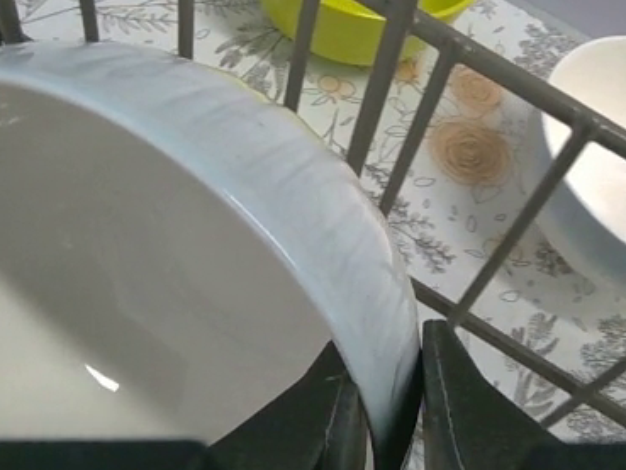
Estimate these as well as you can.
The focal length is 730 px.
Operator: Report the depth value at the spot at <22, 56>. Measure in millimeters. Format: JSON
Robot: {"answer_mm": 120}
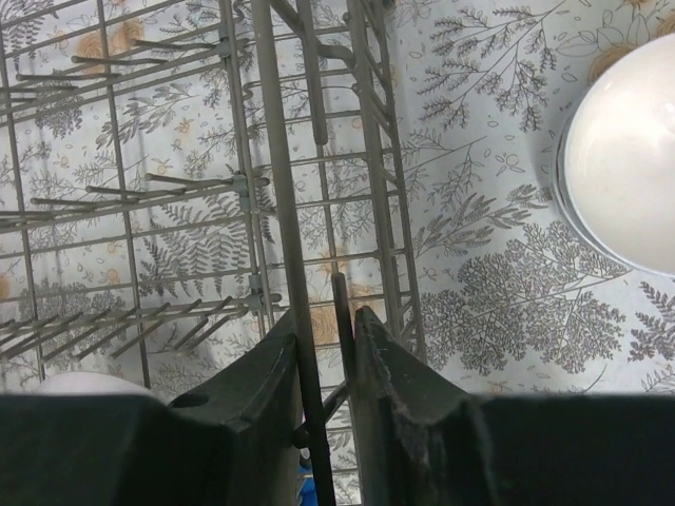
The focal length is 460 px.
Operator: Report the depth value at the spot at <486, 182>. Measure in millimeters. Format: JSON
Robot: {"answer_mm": 327}
